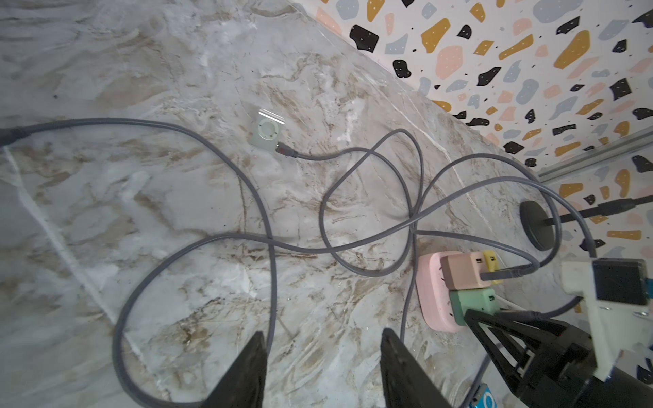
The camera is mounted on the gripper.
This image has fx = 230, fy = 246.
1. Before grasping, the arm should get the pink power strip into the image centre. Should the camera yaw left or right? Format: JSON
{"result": "right"}
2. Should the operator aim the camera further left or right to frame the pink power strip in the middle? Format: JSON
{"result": "right"}
